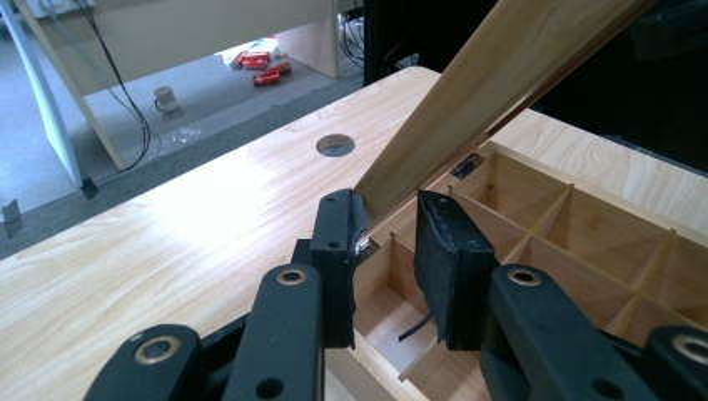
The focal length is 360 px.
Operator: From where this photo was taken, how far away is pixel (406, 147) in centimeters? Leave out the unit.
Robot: 9.1
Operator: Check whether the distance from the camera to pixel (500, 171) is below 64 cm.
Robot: Yep.
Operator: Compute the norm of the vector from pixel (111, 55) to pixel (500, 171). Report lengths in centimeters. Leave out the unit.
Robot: 142.5
